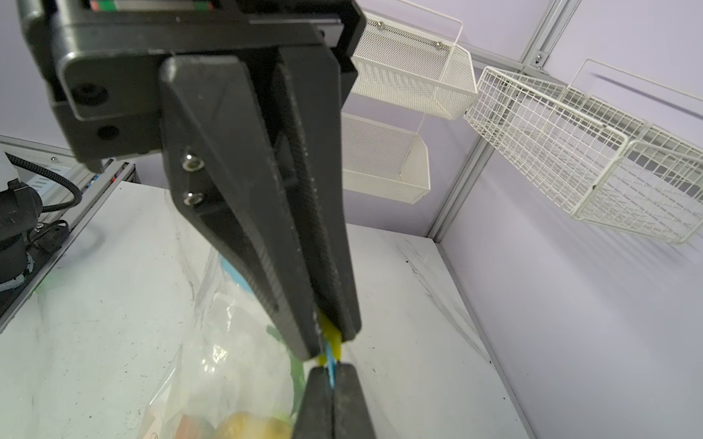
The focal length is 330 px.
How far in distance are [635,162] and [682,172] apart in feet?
0.220

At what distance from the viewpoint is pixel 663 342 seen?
0.417 m

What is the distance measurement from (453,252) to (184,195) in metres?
0.766

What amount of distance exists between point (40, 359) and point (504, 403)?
0.634m

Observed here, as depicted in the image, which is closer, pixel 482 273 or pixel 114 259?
pixel 114 259

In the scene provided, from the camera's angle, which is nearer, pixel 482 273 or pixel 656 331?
pixel 656 331

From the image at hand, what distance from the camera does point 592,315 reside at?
0.497m

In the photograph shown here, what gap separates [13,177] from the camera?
13.58 inches

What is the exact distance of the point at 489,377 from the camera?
0.578 m

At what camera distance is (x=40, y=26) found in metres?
0.072

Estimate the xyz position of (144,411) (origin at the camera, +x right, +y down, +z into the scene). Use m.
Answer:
(-0.234, 0.201, 0.371)

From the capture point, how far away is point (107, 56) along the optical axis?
0.237ft

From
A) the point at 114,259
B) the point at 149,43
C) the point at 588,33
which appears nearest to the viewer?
the point at 149,43

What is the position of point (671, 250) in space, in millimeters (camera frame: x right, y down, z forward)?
(375, 32, 422)

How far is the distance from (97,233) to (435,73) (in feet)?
2.137

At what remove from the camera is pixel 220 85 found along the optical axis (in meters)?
0.083

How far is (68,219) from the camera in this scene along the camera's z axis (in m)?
0.515

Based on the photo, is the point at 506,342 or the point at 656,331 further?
the point at 506,342

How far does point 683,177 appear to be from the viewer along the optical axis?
39.1 cm

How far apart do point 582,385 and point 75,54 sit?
62.1 centimetres

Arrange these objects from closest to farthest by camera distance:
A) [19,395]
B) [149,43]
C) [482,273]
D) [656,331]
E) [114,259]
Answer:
[149,43] < [19,395] < [656,331] < [114,259] < [482,273]

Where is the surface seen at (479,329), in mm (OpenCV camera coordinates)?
(243, 195, 672)

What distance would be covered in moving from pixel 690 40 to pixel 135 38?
24.00 inches
